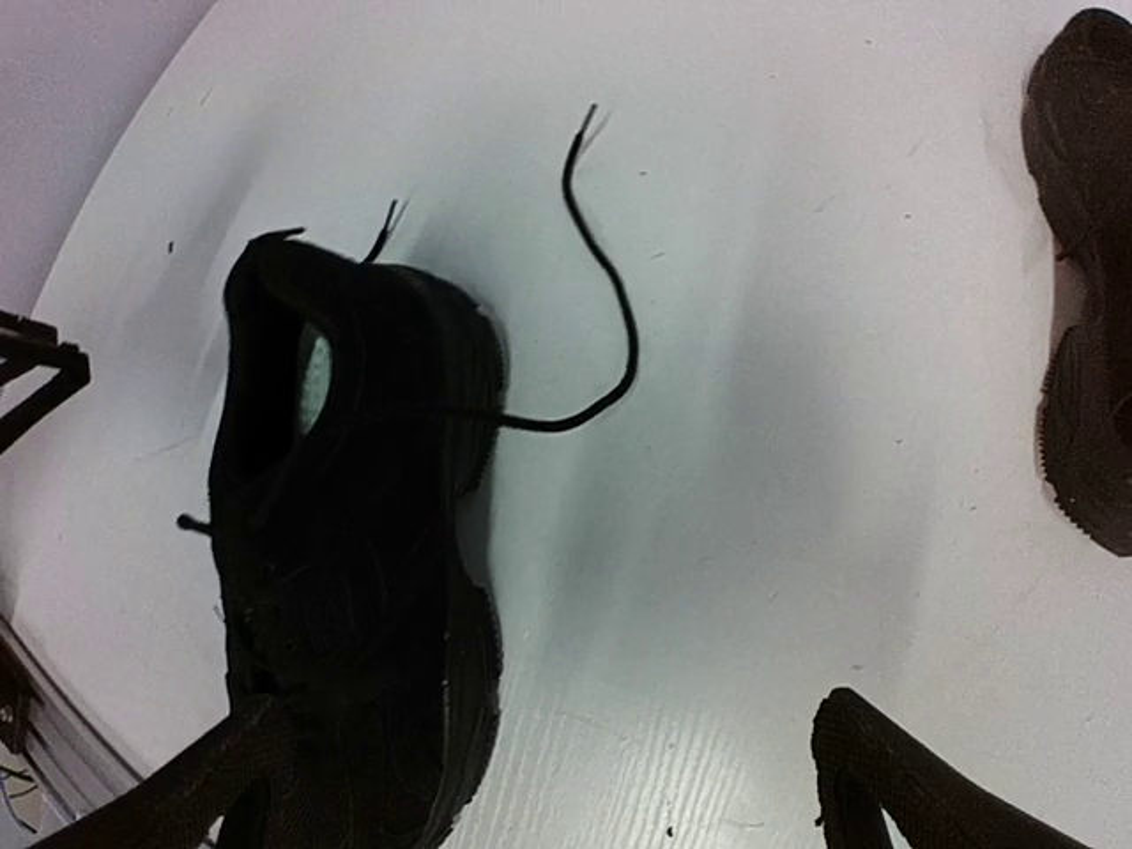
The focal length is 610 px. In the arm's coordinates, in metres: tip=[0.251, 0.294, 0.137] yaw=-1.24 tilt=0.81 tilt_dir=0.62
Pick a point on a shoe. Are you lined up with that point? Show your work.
Shoe: at (1083, 443)
Spot straight below the gripper: (662, 661)
Offset right in the image ≈ 0.168 m
Offset up in the image ≈ 0.063 m
Image right, in the arm's axes = (cos(yaw), sin(yaw)) = (cos(-1.24), sin(-1.24)) = (0.325, -0.946)
Image up, in the arm's axes = (-sin(yaw), cos(yaw)) = (0.946, 0.325)
Move = offset right × image right + offset up × image up = 0.168 × (0.325, -0.946) + 0.063 × (0.946, 0.325) = (0.114, -0.138) m
New position = tip + move = (0.251, 0.294) + (0.114, -0.138) = (0.365, 0.156) m
Distance to move = √(0.114² + (-0.138)²) = 0.179 m
Lined up (within 0.02 m)? 0.179 ≥ 0.02, so no
